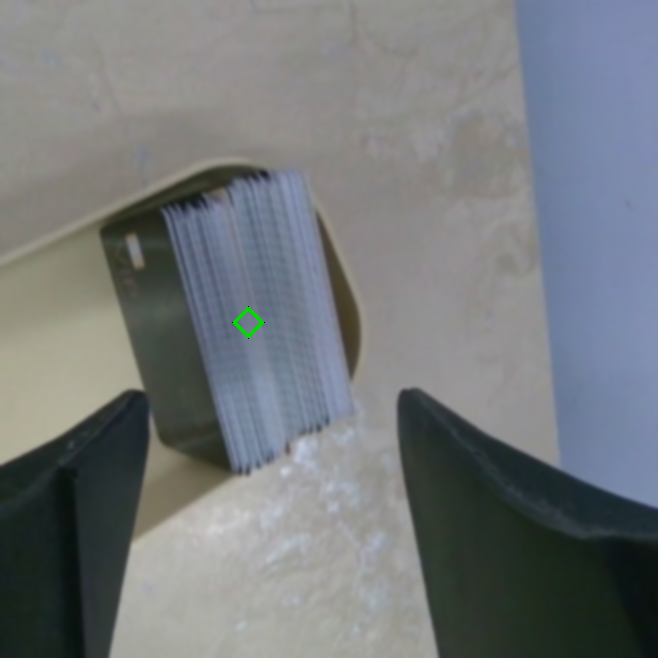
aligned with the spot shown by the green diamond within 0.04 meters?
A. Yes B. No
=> A.
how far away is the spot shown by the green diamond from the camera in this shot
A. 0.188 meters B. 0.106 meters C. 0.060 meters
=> A.
